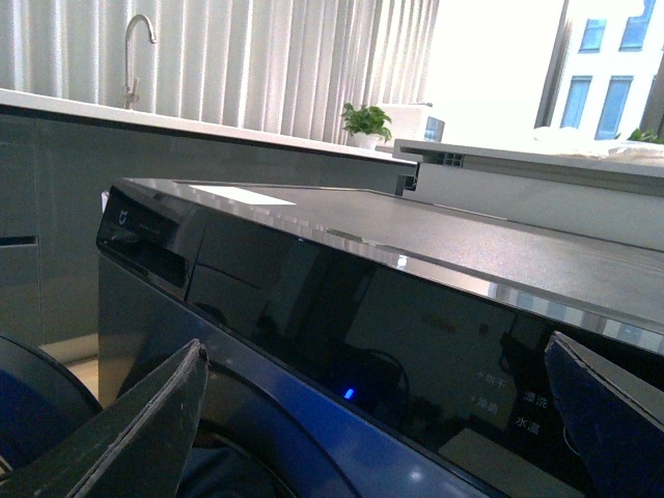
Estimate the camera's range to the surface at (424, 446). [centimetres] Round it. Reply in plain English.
Close to 25 cm.
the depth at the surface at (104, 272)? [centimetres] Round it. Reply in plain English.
Roughly 49 cm from the viewpoint.
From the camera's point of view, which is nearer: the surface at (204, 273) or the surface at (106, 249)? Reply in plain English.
The surface at (204, 273).
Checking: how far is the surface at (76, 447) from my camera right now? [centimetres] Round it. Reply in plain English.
It's about 6 cm away.
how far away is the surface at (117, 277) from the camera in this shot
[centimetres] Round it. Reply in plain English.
Roughly 48 cm from the viewpoint.
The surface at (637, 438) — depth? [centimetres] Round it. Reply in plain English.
7 cm, roughly.
